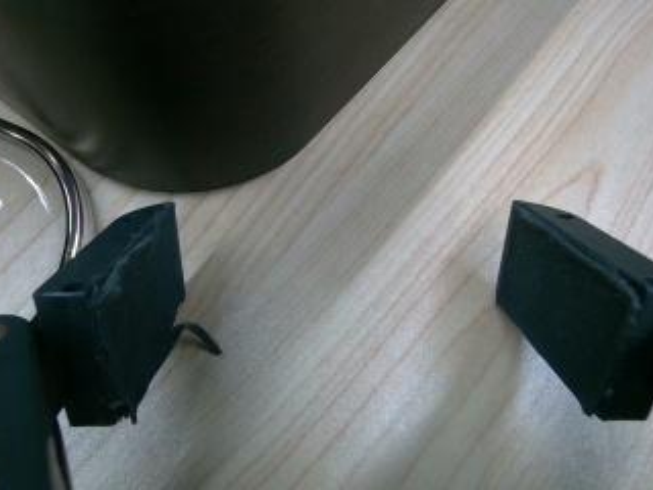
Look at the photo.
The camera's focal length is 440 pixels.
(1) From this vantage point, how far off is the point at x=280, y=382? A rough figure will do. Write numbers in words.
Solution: nine centimetres
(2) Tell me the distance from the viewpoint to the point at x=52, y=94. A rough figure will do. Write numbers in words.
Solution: nine centimetres
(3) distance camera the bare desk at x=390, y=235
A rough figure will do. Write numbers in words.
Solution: eleven centimetres
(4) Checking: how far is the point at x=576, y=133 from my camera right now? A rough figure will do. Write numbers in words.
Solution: thirteen centimetres
